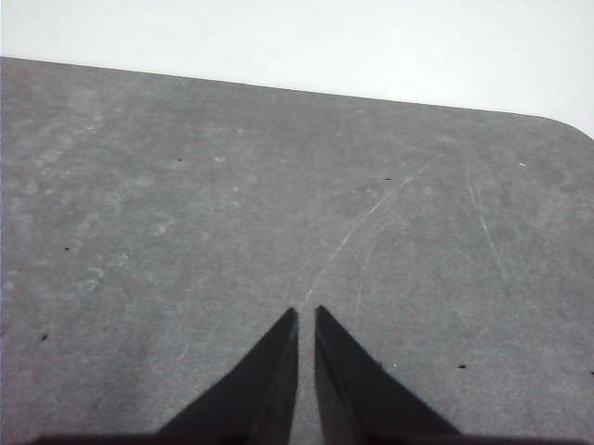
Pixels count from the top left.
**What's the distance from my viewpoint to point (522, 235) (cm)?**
about 40 cm

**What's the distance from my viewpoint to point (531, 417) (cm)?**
about 24 cm

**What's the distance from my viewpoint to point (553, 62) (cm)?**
about 66 cm

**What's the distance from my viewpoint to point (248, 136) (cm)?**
about 51 cm

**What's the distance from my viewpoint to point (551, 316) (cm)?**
about 31 cm

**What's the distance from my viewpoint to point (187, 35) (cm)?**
about 63 cm

